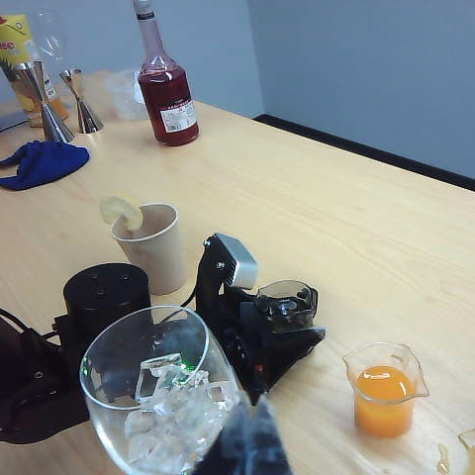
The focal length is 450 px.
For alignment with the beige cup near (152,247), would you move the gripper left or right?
Left
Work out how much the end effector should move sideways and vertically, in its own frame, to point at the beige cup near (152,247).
Left: 158 mm / down: 193 mm
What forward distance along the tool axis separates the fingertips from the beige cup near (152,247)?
357 mm
